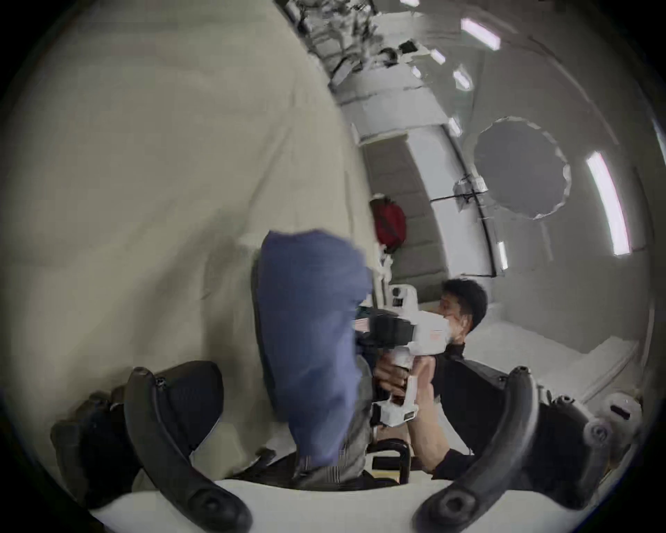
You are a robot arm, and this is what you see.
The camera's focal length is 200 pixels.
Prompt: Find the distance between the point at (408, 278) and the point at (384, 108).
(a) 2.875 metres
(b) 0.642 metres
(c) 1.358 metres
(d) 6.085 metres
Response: a

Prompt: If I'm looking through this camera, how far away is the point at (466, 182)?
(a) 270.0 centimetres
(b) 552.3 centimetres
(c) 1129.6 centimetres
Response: b

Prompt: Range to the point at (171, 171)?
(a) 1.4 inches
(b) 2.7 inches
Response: b

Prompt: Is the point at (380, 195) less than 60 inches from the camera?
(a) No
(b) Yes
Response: b

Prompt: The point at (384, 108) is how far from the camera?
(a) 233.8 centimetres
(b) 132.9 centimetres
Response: a

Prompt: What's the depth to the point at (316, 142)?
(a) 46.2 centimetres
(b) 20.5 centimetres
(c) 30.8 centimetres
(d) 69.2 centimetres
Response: c

